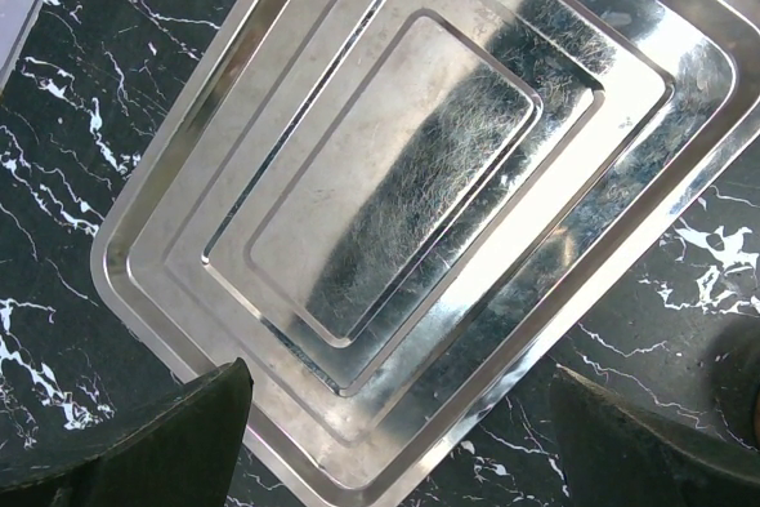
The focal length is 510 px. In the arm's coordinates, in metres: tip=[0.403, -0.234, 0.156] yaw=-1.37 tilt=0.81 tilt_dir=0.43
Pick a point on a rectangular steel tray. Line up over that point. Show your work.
Rectangular steel tray: at (384, 194)
Where the gripper would land: (459, 324)
Error right in the image ≈ -0.042 m
Error up in the image ≈ 0.073 m
Image right, in the arm's axes = (cos(yaw), sin(yaw)) = (cos(-1.37), sin(-1.37)) = (0.199, -0.980)
Image up, in the arm's axes = (-sin(yaw), cos(yaw)) = (0.980, 0.199)
Move = error right * image right + error up * image up = -0.042 * (0.199, -0.980) + 0.073 * (0.980, 0.199) = (0.063, 0.056) m
New position = tip + move = (0.403, -0.234) + (0.063, 0.056) = (0.466, -0.178) m
Distance to move = sqrt(0.063^2 + 0.056^2) = 0.084 m
Lined up to begin with (within 0.02 m)? 0.084 >= 0.02, so no
